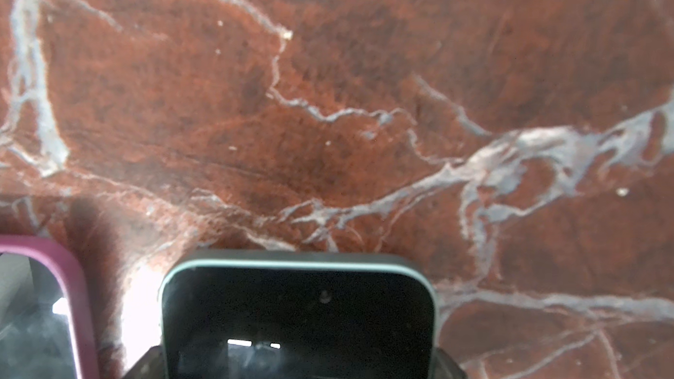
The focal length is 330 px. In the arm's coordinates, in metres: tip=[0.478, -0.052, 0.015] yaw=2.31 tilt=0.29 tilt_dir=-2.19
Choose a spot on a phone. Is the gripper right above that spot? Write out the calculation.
Phone: pixel (301, 336)
Spot straight below the gripper: (287, 362)
Offset right in the picture ≈ 0.004 m
Offset up in the picture ≈ 0.014 m
Picture right, in the arm's axes = (cos(yaw), sin(yaw)) = (cos(2.31), sin(2.31)) = (-0.674, 0.739)
Picture up, in the arm's axes = (-sin(yaw), cos(yaw)) = (-0.739, -0.674)
Move = offset right * picture right + offset up * picture up = 0.004 * (-0.674, 0.739) + 0.014 * (-0.739, -0.674) = (-0.013, -0.006) m
Goal = tip + move = (0.478, -0.052) + (-0.013, -0.006) = (0.465, -0.058) m
Distance to move = sqrt((-0.013)^2 + (-0.006)^2) = 0.014 m
Lined up (within 0.02 m)? 0.014 < 0.02, so yes
